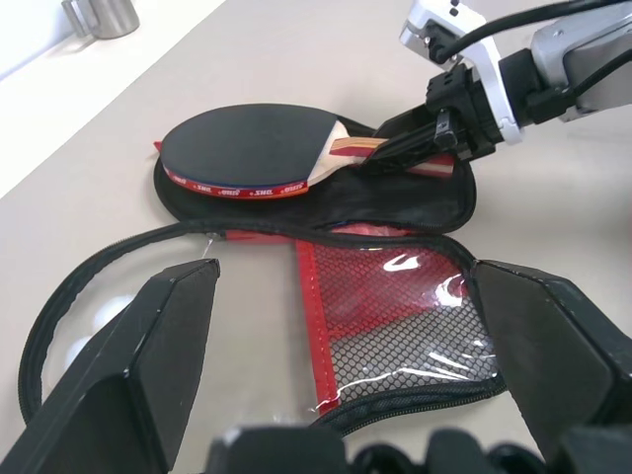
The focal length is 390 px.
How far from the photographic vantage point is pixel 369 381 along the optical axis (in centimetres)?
19.9

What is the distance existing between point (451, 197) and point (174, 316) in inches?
9.91

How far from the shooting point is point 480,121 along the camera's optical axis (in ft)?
0.821

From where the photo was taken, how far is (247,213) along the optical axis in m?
0.282

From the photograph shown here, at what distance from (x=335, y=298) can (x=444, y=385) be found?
78mm

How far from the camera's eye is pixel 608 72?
0.213 m

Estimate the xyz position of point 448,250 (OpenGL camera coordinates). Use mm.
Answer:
(86, -7, -255)

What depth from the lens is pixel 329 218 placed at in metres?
0.274

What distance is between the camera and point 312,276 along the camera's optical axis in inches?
9.71

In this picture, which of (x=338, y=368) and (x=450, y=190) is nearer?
(x=338, y=368)

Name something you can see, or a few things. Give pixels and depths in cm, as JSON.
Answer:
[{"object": "table tennis paddle", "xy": [251, 154], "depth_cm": 30.1}]

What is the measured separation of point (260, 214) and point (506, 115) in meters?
0.174

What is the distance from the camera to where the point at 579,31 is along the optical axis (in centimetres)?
21.6

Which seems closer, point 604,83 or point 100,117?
point 604,83

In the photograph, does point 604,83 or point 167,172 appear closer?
point 604,83

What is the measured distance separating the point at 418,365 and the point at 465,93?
16.8 cm

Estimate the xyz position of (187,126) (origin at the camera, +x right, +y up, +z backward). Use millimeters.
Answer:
(-112, 97, -335)

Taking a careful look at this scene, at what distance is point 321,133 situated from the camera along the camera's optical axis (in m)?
0.320
